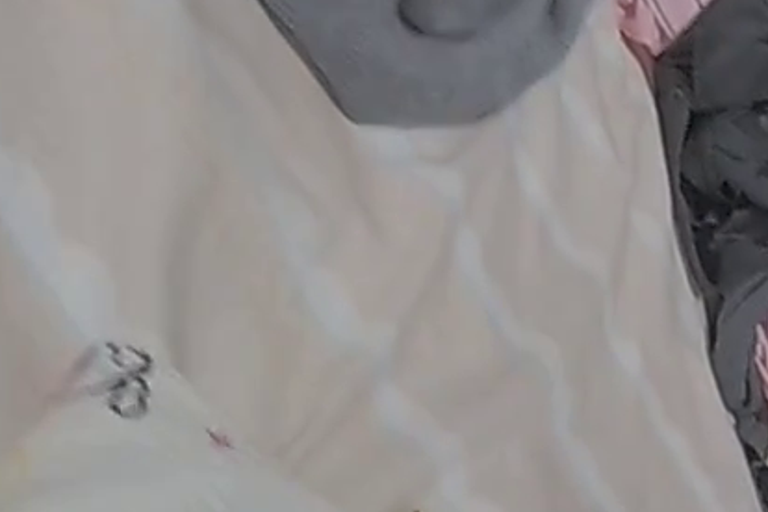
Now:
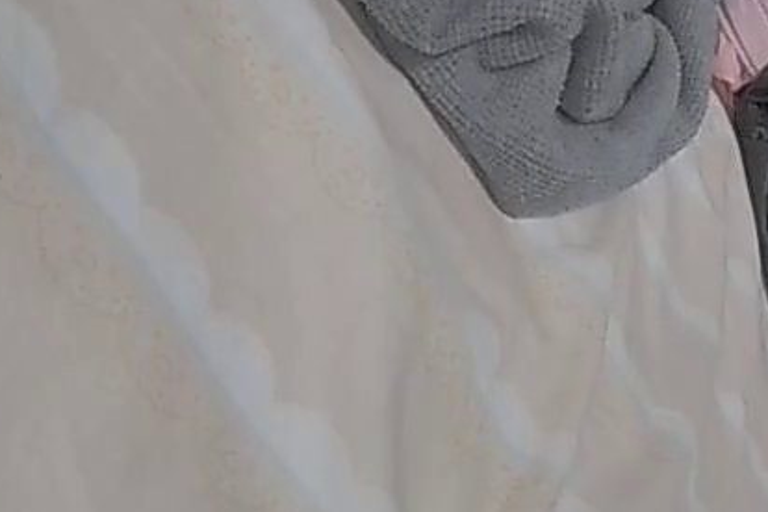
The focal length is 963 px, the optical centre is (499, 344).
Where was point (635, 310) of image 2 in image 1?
[502, 233]
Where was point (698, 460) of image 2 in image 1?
[572, 392]
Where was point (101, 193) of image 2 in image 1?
out of view
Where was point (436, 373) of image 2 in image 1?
[235, 240]
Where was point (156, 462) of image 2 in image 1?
out of view
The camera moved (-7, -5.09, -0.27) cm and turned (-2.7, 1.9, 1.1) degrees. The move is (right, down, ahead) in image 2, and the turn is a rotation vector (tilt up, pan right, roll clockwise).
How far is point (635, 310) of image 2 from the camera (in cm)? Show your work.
Match in image 1: (502, 233)
Lens distortion: small
Corrected for the turn = (502, 233) rotated by (2.7, -1.9, -1.1) degrees = (467, 187)
Disparity in x = 467 - 635 = -168 px
Pixels from centre = 467 - 499 = -32 px
Depth = (focal length * move right - pixels from centre * move ahead) / disparity = (963 * (-7) - (-32) * (-0.27)) / (-168) = (-6741 - 8.64) / (-168) = -6749.64 / (-168) = 40.2 cm
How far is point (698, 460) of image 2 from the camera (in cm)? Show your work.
Match in image 1: (572, 392)
Lens distortion: small
Corrected for the turn = (572, 392) rotated by (2.7, -1.9, -1.1) degrees = (540, 345)
Disparity in x = 540 - 698 = -158 px
Pixels from centre = 540 - 499 = 41 px
Depth = (focal length * move right - pixels from centre * move ahead) / disparity = (963 * (-7) - 41 * (-0.27)) / (-158) = (-6741 - (-11.07)) / (-158) = -6729.93 / (-158) = 42.6 cm
